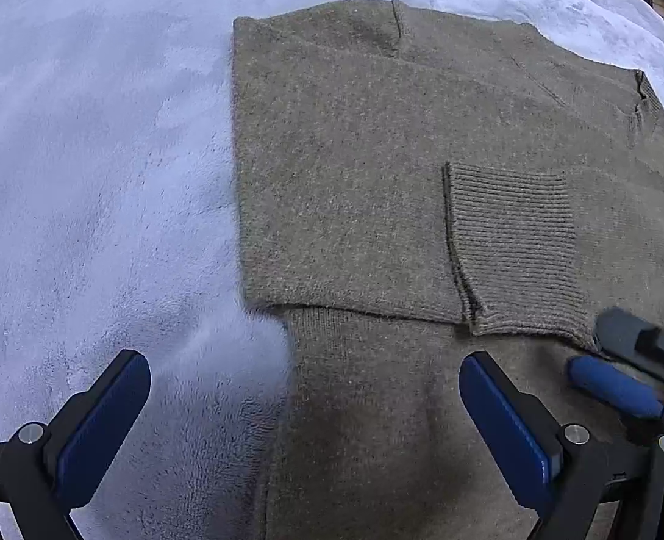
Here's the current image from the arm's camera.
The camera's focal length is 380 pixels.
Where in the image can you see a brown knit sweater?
<361, 170>

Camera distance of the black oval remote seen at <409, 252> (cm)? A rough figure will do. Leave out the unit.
No black oval remote in view

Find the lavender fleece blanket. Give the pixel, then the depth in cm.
<57, 103>, 14 cm

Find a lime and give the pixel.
No lime visible

